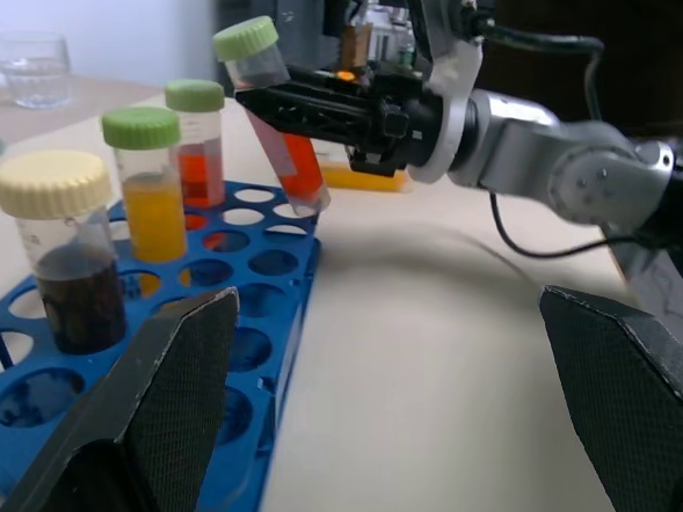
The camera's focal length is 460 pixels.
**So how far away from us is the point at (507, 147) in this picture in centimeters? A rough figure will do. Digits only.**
27

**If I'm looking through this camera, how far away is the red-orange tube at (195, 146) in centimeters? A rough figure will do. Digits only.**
29

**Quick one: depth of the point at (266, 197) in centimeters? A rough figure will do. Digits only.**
34

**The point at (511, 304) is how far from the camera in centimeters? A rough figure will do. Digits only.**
31

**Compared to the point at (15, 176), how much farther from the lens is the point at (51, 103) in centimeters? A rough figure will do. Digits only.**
47

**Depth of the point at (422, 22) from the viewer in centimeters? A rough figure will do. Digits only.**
25

